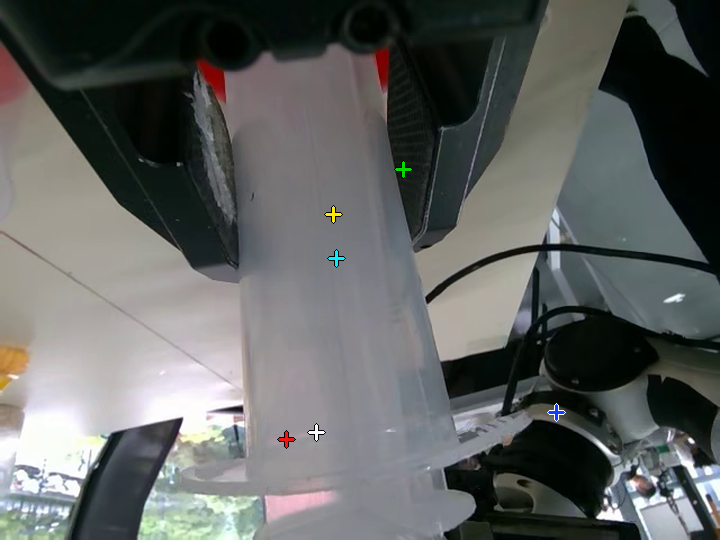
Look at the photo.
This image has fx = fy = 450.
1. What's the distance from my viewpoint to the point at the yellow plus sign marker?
Around 7.7 centimeters.
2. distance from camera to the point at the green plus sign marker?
Around 8.0 centimeters.
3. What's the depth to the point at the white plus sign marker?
Around 6.8 centimeters.
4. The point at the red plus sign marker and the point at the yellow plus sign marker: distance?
Around 3.7 centimeters.
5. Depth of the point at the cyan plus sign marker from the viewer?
Around 7.5 centimeters.
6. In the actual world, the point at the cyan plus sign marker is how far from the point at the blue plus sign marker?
Around 24.5 centimeters.
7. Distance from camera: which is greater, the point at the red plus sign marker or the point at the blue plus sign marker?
The point at the blue plus sign marker.
